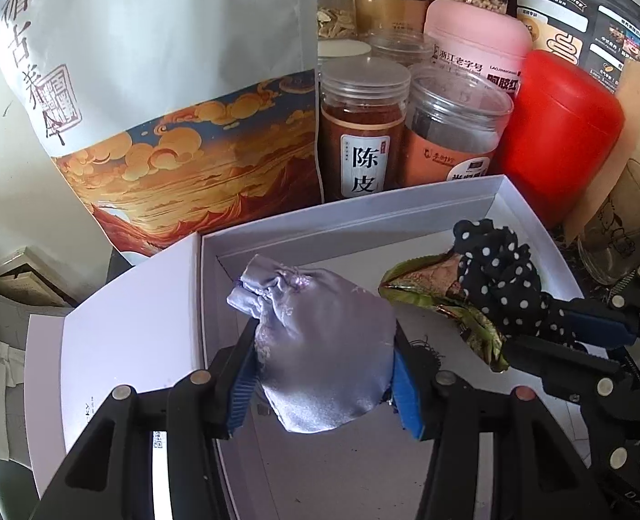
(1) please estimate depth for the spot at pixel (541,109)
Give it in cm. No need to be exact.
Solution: About 14 cm
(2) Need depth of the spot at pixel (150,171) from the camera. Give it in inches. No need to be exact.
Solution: About 5 in
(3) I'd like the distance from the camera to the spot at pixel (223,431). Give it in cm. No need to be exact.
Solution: About 6 cm
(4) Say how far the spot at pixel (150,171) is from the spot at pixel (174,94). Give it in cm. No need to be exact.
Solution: About 5 cm
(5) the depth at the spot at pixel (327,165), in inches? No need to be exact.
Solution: About 8 in
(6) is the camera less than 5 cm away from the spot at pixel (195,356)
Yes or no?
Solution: No
